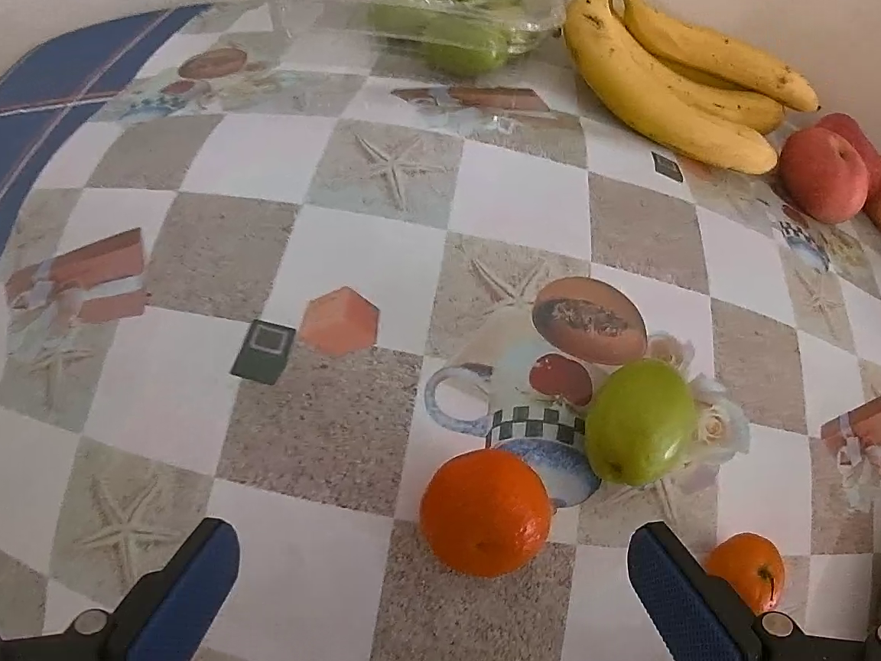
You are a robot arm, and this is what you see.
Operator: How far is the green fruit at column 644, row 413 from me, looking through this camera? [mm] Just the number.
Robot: 144
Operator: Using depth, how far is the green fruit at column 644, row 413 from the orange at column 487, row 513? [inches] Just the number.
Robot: 2.5
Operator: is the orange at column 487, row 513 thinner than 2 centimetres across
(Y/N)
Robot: N
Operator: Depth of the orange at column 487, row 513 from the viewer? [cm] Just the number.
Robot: 12.7
